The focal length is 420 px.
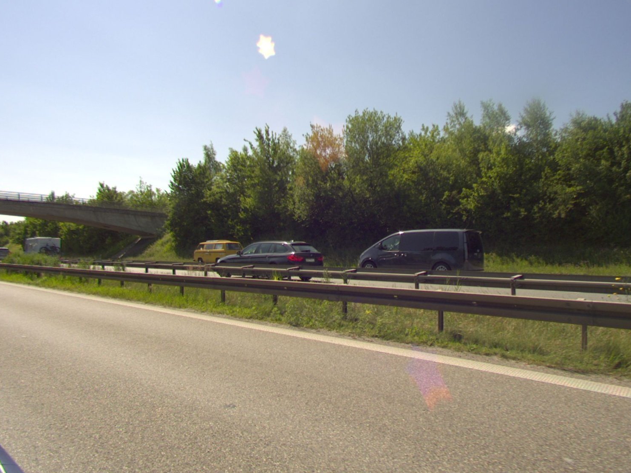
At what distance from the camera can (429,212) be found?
1301 inches

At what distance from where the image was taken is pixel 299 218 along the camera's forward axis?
42.2 m

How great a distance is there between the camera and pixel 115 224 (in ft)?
209

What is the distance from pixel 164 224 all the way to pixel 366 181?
115 ft

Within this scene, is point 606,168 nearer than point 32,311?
No

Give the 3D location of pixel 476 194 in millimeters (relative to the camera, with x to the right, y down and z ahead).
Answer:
(11289, -2848, 29473)

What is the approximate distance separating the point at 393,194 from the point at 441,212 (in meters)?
4.67

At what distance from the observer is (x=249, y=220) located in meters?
48.6

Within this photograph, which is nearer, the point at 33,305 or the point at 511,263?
the point at 33,305

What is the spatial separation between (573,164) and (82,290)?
26.9 m

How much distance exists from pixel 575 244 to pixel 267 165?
1250 inches

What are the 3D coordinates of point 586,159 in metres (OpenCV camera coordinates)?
(17.11, -4.74, 26.41)

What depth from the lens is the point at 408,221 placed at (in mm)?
34245

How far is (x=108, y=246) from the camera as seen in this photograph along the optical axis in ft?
243

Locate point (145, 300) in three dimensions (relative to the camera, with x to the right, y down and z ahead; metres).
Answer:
(-4.64, 1.71, 11.66)

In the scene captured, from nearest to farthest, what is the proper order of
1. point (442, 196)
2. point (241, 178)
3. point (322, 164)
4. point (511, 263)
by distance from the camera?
point (511, 263) < point (442, 196) < point (322, 164) < point (241, 178)

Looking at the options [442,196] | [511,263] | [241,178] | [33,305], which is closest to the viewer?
[33,305]

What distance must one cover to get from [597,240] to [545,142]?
7.22 m

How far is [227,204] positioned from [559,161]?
1439 inches

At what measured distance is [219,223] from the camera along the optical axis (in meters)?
52.0

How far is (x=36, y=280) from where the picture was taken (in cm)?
2155

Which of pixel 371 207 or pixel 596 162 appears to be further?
pixel 371 207

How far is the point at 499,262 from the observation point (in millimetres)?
14153
